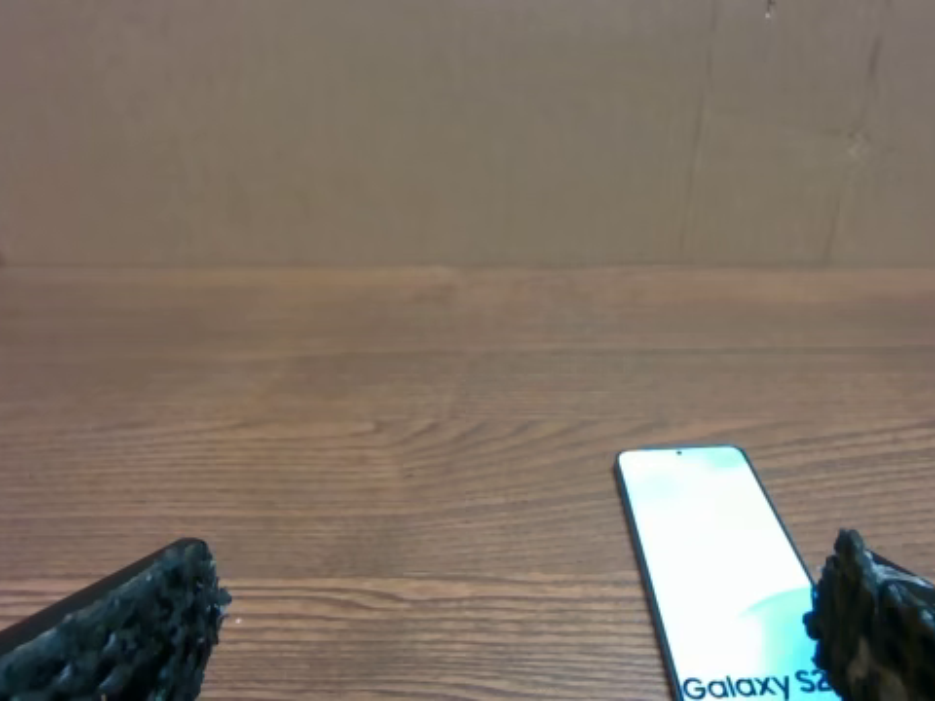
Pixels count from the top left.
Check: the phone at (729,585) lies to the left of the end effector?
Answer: No.
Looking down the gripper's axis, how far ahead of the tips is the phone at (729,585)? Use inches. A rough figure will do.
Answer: 5
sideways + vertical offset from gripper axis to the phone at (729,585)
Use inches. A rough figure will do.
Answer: 4 to the right, 6 down
